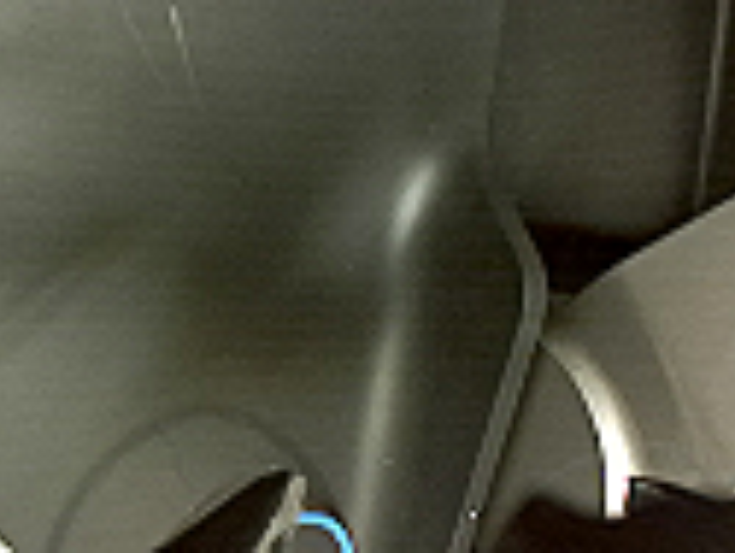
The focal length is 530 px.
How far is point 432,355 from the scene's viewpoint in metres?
0.212

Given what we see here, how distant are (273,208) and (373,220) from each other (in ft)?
0.129

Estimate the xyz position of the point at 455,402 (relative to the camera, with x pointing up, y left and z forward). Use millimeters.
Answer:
(-50, -35, 208)

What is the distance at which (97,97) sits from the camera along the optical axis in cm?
15.3

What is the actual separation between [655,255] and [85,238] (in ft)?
0.591

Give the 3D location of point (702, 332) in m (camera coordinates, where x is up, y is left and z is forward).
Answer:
(-0.017, -0.103, 0.162)

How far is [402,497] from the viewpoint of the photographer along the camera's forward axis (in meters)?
0.226

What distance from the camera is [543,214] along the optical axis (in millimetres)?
276

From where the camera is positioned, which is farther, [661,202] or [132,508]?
[661,202]

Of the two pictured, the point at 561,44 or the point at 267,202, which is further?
the point at 561,44

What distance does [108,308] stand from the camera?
16.6 centimetres

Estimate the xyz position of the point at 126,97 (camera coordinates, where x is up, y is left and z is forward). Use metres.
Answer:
(0.053, 0.072, 0.156)

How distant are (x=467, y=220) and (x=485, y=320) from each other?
0.125ft

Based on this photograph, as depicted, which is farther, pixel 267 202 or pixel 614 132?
pixel 614 132

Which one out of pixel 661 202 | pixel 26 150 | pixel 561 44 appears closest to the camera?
pixel 26 150

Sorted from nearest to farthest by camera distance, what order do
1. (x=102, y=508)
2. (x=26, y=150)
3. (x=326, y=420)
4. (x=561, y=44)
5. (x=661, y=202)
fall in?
(x=26, y=150)
(x=102, y=508)
(x=326, y=420)
(x=561, y=44)
(x=661, y=202)

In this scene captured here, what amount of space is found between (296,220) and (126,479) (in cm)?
10.8

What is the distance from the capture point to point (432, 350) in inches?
8.32

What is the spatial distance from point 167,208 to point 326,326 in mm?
73

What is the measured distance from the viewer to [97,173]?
157mm

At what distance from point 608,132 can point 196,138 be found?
22.1 cm

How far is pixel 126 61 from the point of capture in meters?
0.154

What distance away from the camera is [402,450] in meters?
0.222
